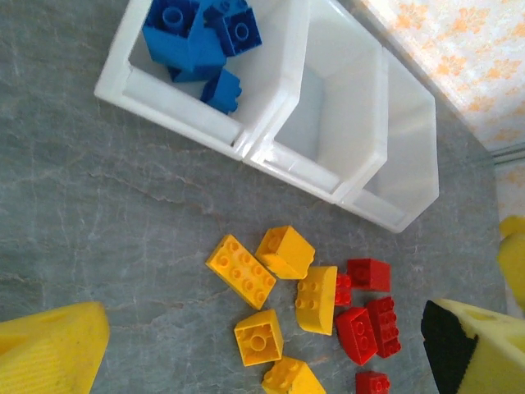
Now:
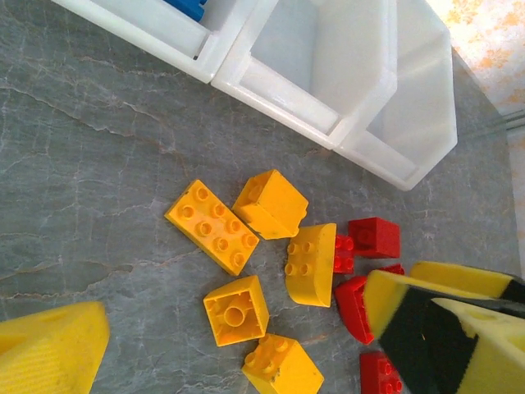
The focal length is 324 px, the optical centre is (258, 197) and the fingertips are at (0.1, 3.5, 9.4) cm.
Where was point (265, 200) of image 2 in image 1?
[282, 251]
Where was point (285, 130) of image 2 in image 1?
[296, 187]
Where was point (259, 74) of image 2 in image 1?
[280, 153]
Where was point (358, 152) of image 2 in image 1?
[356, 205]
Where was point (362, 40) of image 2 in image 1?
[360, 118]
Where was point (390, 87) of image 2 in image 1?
[382, 157]
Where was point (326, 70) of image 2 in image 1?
[330, 136]
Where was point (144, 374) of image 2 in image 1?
[191, 387]
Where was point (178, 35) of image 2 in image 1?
[219, 130]
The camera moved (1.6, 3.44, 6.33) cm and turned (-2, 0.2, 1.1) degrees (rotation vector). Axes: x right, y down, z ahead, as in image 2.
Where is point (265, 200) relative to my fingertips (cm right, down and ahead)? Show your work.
In image 1: (282, 251)
Lens distortion: small
Corrected for the turn = (282, 251) rotated by (2, -0.2, -1.1) degrees = (282, 239)
Shift in y = 239 − 200 = 39 px
Pixels from centre = 239 − 197 = 42 px
Depth = (focal length × move down − pixels from centre × move ahead) ÷ shift = (324 × 3.44 − 42 × 6.33) ÷ 39 = (1114.56 − 265.86) ÷ 39 = 848.7 ÷ 39 = 21.8 cm
Right of the camera = (x − centre x) × depth ÷ focal length = (265 − 258) × 21.8 ÷ 324 = 0.5 cm
Down from the camera = (y − centre y) × depth ÷ focal length = (200 − 197) × 21.8 ÷ 324 = 0.2 cm
Offset = (right, down, depth) − fingertips = (0.5, 0.2, 21.8) − (0.1, 3.5, 9.4) = (0.4, -3.3, 12.4) cm
Between the fingers? no
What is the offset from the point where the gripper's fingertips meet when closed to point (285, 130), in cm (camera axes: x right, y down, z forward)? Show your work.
In image 1: (296, 187)
Lens distortion: small
Corrected for the turn = (296, 187) rotated by (2, -0.2, -1.1) degrees = (295, 175)
Shift in y = 175 − 130 = 45 px
Pixels from centre = 175 − 197 = -22 px
Depth = (focal length × move down − pixels from centre × move ahead) ÷ shift = (324 × 3.44 − (-22) × 6.33) ÷ 45 = (1114.56 − (-139.26)) ÷ 45 = 1253.82 ÷ 45 = 27.9 cm
Right of the camera = (x − centre x) × depth ÷ focal length = (285 − 258) × 27.9 ÷ 324 = 2.3 cm
Down from the camera = (y − centre y) × depth ÷ focal length = (130 − 197) × 27.9 ÷ 324 = -5.8 cm
Offset = (right, down, depth) − fingertips = (2.3, -5.8, 27.9) − (0.1, 3.5, 9.4) = (2.2, -9.3, 18.5) cm
Between the fingers? no
